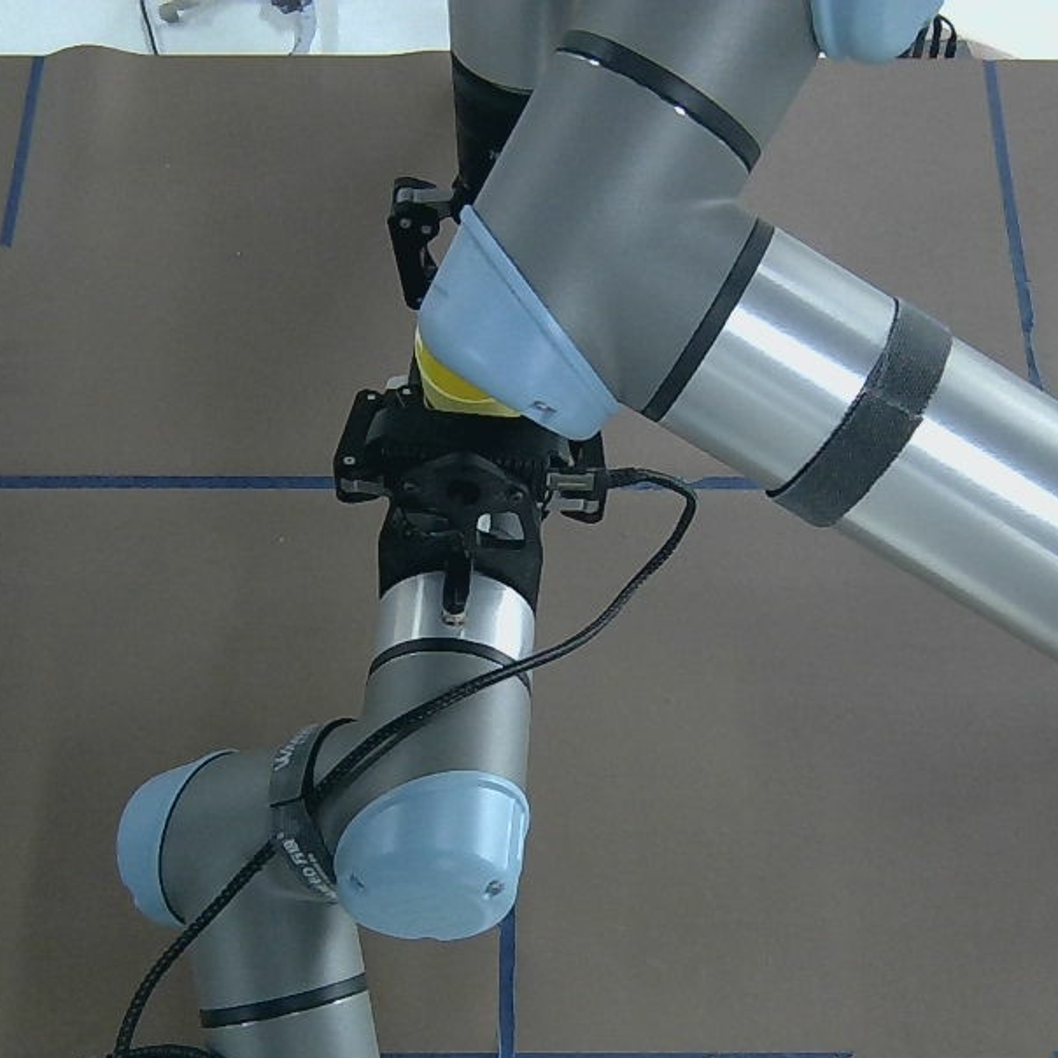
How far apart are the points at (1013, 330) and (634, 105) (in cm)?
67.0
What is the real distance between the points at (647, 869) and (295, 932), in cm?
31.9
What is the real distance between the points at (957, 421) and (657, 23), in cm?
15.3
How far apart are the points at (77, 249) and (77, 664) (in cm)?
34.7
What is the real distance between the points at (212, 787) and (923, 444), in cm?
33.7
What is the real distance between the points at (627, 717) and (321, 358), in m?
0.364
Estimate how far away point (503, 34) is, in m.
0.464
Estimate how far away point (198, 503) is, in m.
0.892
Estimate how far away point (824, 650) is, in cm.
85.4
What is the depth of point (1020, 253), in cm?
97.5
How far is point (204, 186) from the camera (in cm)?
98.7
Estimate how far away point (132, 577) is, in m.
0.869
